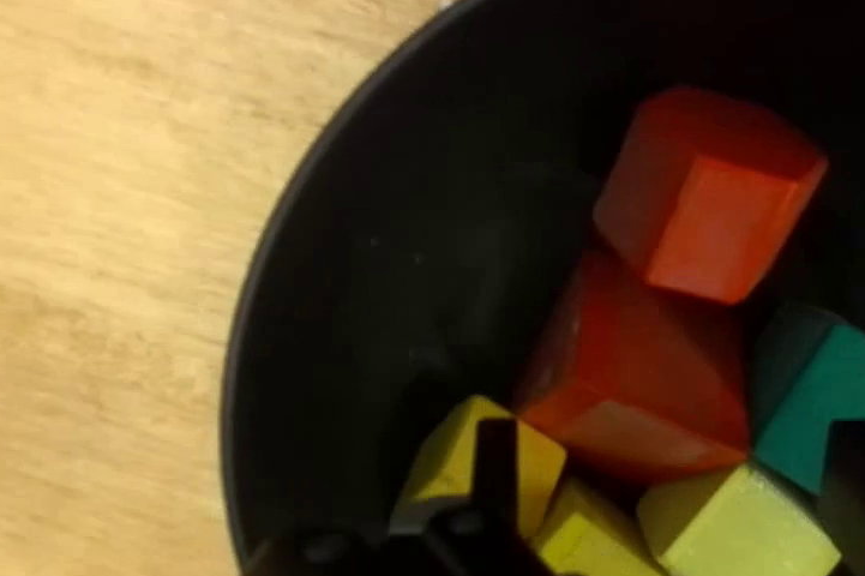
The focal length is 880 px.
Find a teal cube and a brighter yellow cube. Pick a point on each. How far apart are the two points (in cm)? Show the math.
Teal cube: pixel (836, 393), depth ≈ 17.4 cm
Brighter yellow cube: pixel (616, 565), depth ≈ 17.9 cm
Offset across the image ≈ 5.6 cm
Depth offset = 17.9 - 17.4 = 0.5 cm
Total distance = √(offset across the image² + depth offset²) = √(5.6² + 0.5²) = 5.6 cm
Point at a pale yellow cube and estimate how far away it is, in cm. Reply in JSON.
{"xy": [748, 549], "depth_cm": 17.9}
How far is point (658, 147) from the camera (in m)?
0.16
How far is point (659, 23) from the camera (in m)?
0.16
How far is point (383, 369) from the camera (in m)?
0.19
